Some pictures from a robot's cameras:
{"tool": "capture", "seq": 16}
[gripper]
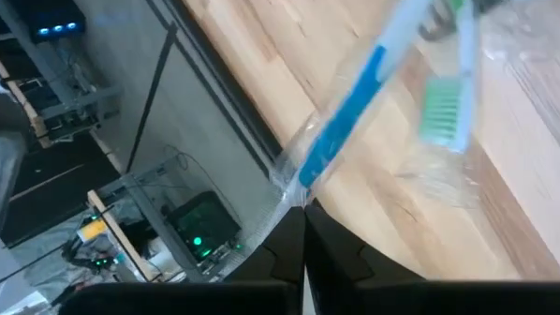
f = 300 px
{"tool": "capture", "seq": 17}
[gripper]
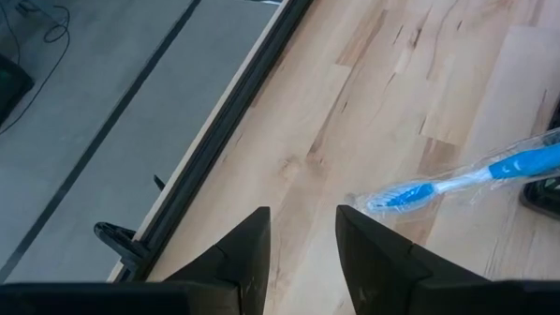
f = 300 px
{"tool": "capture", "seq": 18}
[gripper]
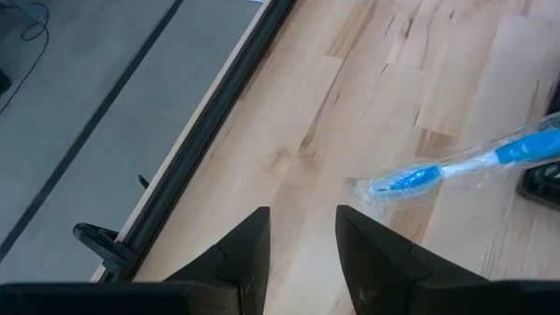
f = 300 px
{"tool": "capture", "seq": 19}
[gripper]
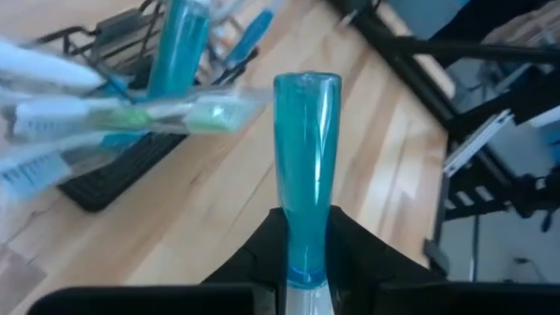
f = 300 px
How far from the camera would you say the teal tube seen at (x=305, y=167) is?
0.3 feet
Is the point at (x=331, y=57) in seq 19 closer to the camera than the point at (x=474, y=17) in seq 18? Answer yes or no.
no
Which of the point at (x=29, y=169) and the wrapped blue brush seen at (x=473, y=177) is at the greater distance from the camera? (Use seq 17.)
the point at (x=29, y=169)
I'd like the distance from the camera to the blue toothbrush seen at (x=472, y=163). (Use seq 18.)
0.5 feet
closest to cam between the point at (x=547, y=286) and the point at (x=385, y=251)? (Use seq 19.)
the point at (x=547, y=286)
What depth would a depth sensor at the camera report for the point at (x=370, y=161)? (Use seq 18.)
0.9 feet
